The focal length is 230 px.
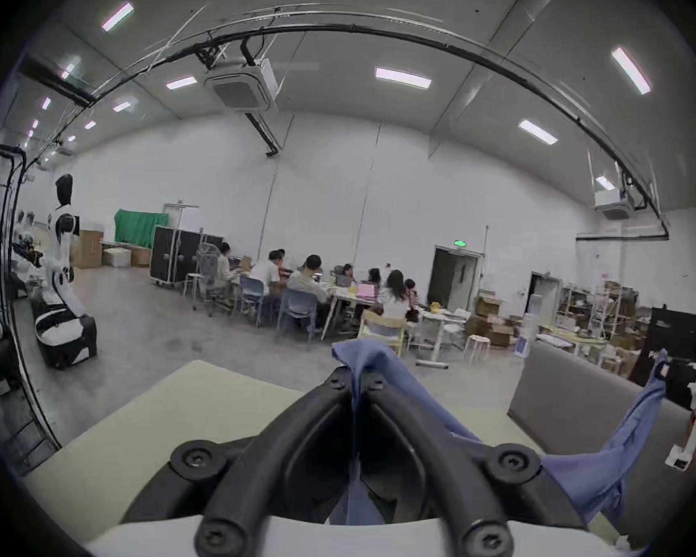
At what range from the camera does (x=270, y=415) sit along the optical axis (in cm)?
89.6

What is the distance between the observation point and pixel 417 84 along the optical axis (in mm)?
3645

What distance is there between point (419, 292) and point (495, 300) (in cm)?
217.6

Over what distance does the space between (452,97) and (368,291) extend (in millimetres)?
4956

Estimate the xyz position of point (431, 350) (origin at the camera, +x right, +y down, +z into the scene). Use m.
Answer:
(1.495, 1.307, 3.745)

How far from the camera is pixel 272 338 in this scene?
3.08m

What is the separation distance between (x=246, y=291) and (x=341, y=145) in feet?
15.99

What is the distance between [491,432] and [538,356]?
501mm

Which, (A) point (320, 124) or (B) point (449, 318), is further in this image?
(A) point (320, 124)

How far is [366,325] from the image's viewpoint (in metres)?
2.92

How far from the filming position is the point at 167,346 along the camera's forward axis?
75.91 inches

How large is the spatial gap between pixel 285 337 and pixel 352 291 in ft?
4.39

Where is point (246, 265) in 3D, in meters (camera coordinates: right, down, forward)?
(-1.912, -0.237, 3.958)

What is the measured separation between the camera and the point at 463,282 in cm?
634.5

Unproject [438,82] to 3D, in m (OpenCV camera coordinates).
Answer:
(1.943, -4.330, 3.440)

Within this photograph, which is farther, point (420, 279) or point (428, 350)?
point (420, 279)

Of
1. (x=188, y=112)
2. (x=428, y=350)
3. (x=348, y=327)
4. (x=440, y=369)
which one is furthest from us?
(x=188, y=112)

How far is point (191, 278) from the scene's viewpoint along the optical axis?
4495 mm

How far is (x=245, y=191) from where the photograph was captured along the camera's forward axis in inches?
227.17

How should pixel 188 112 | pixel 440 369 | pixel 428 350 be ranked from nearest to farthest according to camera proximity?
pixel 440 369 < pixel 428 350 < pixel 188 112

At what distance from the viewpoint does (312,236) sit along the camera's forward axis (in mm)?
5839

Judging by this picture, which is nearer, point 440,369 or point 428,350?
point 440,369

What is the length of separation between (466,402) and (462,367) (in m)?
1.17
